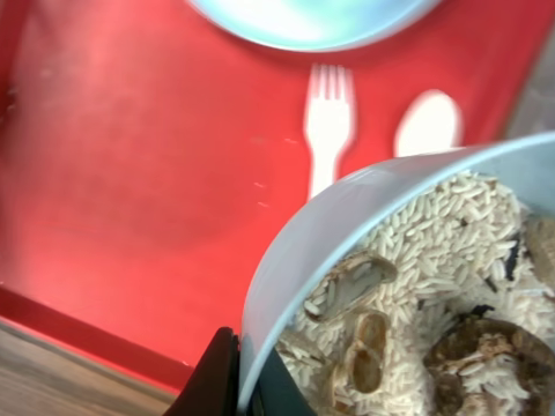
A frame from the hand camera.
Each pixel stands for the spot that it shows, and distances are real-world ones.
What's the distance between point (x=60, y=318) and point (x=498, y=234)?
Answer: 0.252m
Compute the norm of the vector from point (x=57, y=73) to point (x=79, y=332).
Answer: 0.169m
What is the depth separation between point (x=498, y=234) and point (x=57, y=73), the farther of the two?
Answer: 0.097m
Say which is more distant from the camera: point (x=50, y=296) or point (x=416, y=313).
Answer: point (x=50, y=296)
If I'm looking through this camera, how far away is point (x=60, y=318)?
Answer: 0.238m
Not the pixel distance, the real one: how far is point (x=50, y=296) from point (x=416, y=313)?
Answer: 0.230m
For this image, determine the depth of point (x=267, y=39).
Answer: 0.219m
